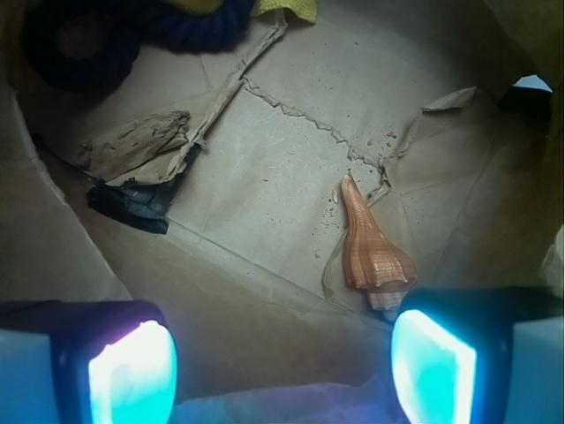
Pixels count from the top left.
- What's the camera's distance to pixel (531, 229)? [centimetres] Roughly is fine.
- 14 cm
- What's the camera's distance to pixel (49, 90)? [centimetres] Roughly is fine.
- 16 cm
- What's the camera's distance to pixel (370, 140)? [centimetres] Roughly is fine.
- 16 cm
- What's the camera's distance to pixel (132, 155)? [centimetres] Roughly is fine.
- 14 cm
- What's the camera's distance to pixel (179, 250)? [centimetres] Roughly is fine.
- 16 cm
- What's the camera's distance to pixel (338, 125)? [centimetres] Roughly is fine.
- 17 cm
